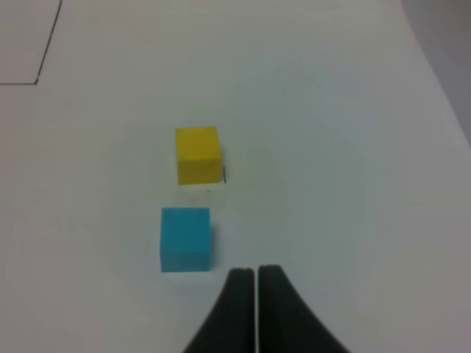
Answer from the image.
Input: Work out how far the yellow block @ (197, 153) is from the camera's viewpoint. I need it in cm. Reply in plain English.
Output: Along the camera's viewing axis, the yellow block @ (197, 153) is 40.1 centimeters out.
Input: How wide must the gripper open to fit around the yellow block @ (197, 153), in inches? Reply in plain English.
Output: The span of the yellow block @ (197, 153) from edge to edge is 1.6 inches.
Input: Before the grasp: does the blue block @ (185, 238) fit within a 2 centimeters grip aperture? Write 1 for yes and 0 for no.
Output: 0
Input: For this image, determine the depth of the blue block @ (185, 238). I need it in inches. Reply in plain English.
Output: The camera sees the blue block @ (185, 238) at a depth of 13.8 inches.
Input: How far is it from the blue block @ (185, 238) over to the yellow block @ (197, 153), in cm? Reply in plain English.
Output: The 3D distance between the blue block @ (185, 238) and the yellow block @ (197, 153) comes to 8.7 centimeters.
